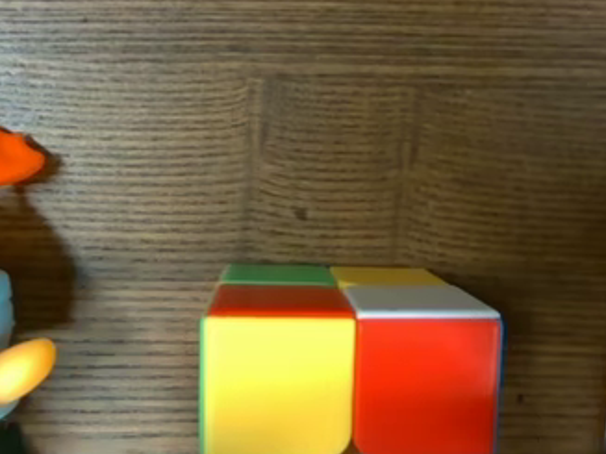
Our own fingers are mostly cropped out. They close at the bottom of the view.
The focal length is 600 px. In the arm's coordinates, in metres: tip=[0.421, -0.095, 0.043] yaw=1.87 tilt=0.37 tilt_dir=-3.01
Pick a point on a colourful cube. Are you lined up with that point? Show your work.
Colourful cube: at (341, 414)
Going straight down, the gripper lands at: (309, 440)
Error right in the picture ≈ 0.006 m
Error up in the picture ≈ 0.005 m
Picture right, in the arm's axes = (cos(yaw), sin(yaw)) = (cos(1.87), sin(1.87)) = (-0.295, 0.956)
Picture up, in the arm's axes = (-sin(yaw), cos(yaw)) = (-0.956, -0.295)
Move = error right · picture right + error up · picture up = 0.006 · (-0.295, 0.956) + 0.005 · (-0.956, -0.295) = (-0.007, 0.004) m
Target = tip + move = (0.421, -0.095) + (-0.007, 0.004) = (0.414, -0.091) m
Distance to move = √((-0.007)² + 0.004²) = 0.008 m
Lined up (within 0.02 m)? 0.008 < 0.02, so yes
